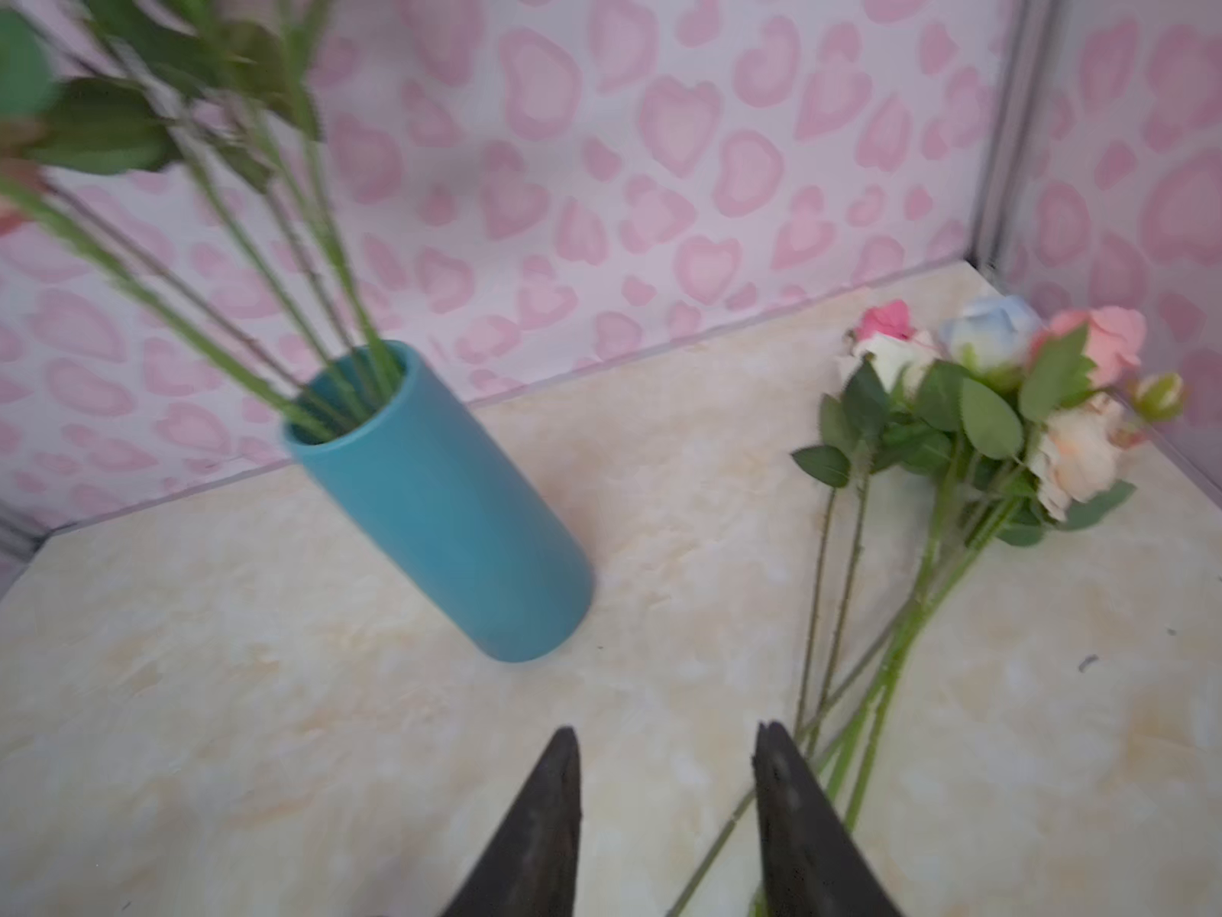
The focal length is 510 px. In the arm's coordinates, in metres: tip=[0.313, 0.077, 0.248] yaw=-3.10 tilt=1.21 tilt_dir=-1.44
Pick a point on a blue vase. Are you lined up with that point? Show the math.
Blue vase: at (418, 475)
Going straight down, the gripper lands at: (778, 883)
Offset right in the picture: about -0.132 m
Offset up in the picture: about 0.135 m
Picture right, in the arm's axes = (cos(yaw), sin(yaw)) = (cos(-3.10), sin(-3.10)) = (-0.999, -0.042)
Picture up, in the arm's axes = (-sin(yaw), cos(yaw)) = (0.042, -0.999)
Move = offset right * picture right + offset up * picture up = -0.132 * (-0.999, -0.042) + 0.135 * (0.042, -0.999) = (0.138, -0.129) m
Target = tip + move = (0.313, 0.077) + (0.138, -0.129) = (0.451, -0.052) m
Length of the move = sqrt(0.138^2 + (-0.129)^2) = 0.189 m
Lined up (within 0.02 m)? 0.189 >= 0.02, so no
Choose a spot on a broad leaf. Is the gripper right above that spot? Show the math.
Broad leaf: at (1084, 513)
Going straight down, the gripper lands at: (778, 883)
Offset right in the picture: about 0.227 m
Offset up in the picture: about 0.172 m
Picture right, in the arm's axes = (cos(yaw), sin(yaw)) = (cos(-3.10), sin(-3.10)) = (-0.999, -0.042)
Picture up, in the arm's axes = (-sin(yaw), cos(yaw)) = (0.042, -0.999)
Move = offset right * picture right + offset up * picture up = 0.227 * (-0.999, -0.042) + 0.172 * (0.042, -0.999) = (-0.220, -0.181) m
Target = tip + move = (0.313, 0.077) + (-0.220, -0.181) = (0.093, -0.104) m
Length of the move = sqrt((-0.220)^2 + (-0.181)^2) = 0.285 m
Lined up (within 0.02 m)? 0.285 >= 0.02, so no
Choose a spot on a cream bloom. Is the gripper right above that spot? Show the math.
Cream bloom: at (1074, 456)
Going straight down, the gripper lands at: (778, 883)
Offset right in the picture: about 0.213 m
Offset up in the picture: about 0.181 m
Picture right, in the arm's axes = (cos(yaw), sin(yaw)) = (cos(-3.10), sin(-3.10)) = (-0.999, -0.042)
Picture up, in the arm's axes = (-sin(yaw), cos(yaw)) = (0.042, -0.999)
Move = offset right * picture right + offset up * picture up = 0.213 * (-0.999, -0.042) + 0.181 * (0.042, -0.999) = (-0.205, -0.190) m
Target = tip + move = (0.313, 0.077) + (-0.205, -0.190) = (0.108, -0.113) m
Length of the move = sqrt((-0.205)^2 + (-0.190)^2) = 0.280 m
Lined up (within 0.02 m)? 0.280 >= 0.02, so no
